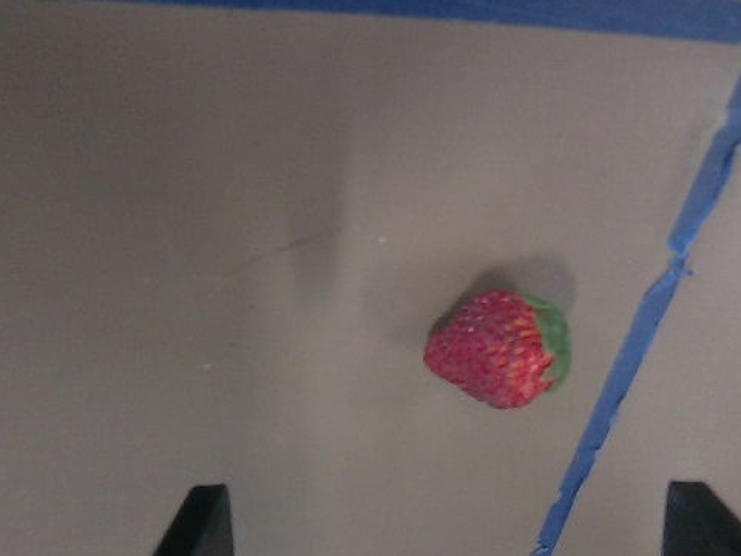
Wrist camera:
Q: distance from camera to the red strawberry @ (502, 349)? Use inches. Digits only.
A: 7
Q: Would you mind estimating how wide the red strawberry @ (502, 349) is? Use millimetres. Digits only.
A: 33
